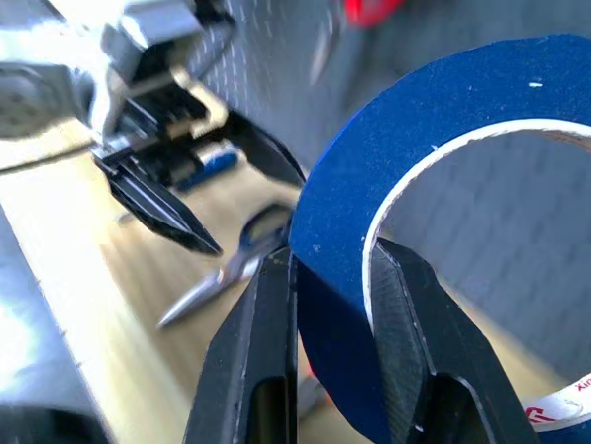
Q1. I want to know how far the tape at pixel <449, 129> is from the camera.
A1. 9.6 cm.

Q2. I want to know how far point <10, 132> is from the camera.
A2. 25.9 cm.

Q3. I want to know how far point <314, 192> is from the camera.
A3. 9.8 cm.

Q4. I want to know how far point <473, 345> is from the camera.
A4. 6.4 cm.

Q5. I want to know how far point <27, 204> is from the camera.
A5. 40.1 cm.

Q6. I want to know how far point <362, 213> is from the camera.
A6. 9.5 cm.

